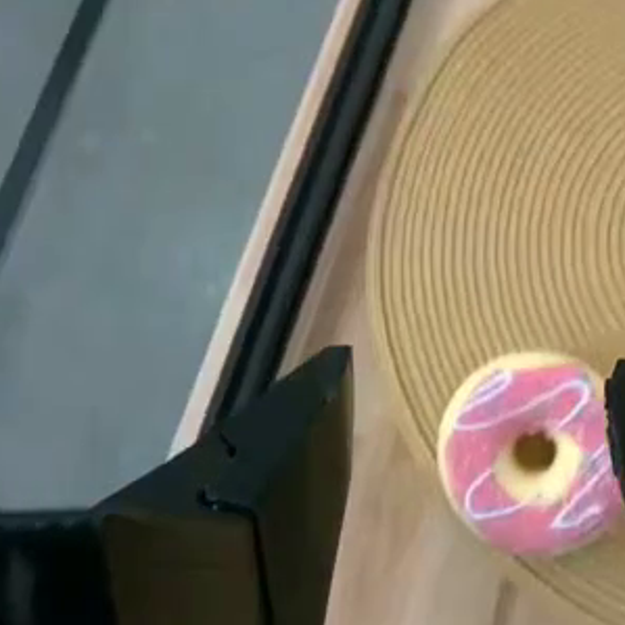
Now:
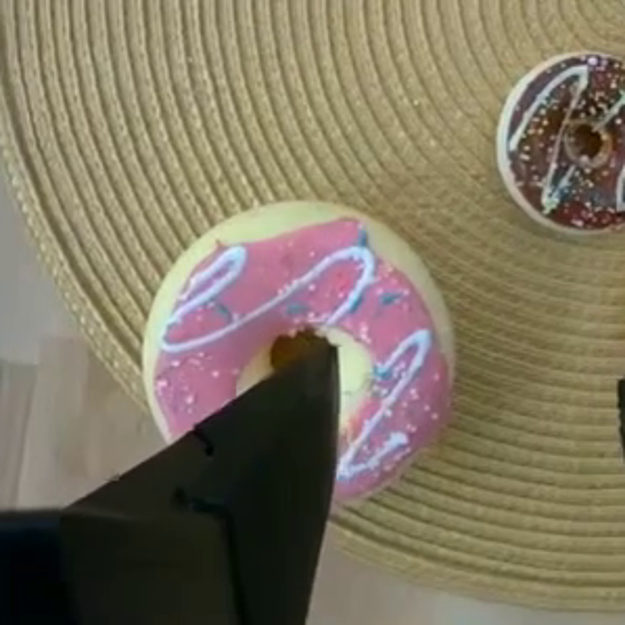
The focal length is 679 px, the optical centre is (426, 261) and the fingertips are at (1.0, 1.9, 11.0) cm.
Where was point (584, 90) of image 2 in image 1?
out of view
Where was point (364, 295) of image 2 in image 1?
[582, 411]
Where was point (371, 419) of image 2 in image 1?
[578, 492]
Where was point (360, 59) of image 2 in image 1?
[589, 270]
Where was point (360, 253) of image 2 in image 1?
[582, 385]
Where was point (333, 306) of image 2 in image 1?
[562, 415]
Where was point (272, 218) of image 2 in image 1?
[529, 358]
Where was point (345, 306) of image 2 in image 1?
[570, 416]
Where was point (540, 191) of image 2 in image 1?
out of view
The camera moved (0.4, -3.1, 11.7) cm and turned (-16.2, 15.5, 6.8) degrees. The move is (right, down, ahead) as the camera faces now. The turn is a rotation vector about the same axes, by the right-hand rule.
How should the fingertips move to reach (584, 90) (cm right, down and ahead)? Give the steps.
Same point in image 1: out of view, so can't triangulate
Estimated depth ~ 17.9 cm
Right of the camera = (x - centre x) * depth / focal length = (584 - 426) * 17.9 / 679 = 4.2 cm
Down from the camera = (y - centre y) * depth / focal length = (90 - 261) * 17.9 / 679 = -4.5 cm
From the fingertips = (right, down, depth) - fingertips = (4.2, -4.5, 17.9) - (1.0, 1.9, 11.0) = (3.2, -6.4, 6.9) cm
Between the fingers? no
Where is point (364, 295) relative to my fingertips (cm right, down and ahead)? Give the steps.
Same point in image 1: (582, 411)
Lens distortion: small
Without the rotation = (582, 411) rotated by (16.2, -15.5, -6.8) degrees = (398, 207)
Shift in y = 207 - 295 = -88 px
Pixels from centre = 207 - 261 = -54 px
Depth = (focal length * move down - pixels from centre * move ahead) / shift = (679 * (-3.1) - (-54) * 11.7) / (-88) = (-2104.9 - (-631.8)) / (-88) = -1473.1 / (-88) = 16.7 cm
Right of the camera = (x - centre x) * depth / focal length = (364 - 426) * 16.7 / 679 = -1.5 cm
Down from the camera = (y - centre y) * depth / focal length = (295 - 261) * 16.7 / 679 = 0.8 cm
From the fingertips = (right, down, depth) - fingertips = (-1.5, 0.8, 16.7) - (1.0, 1.9, 11.0) = (-2.5, -1.1, 5.7) cm
Between the fingers? no
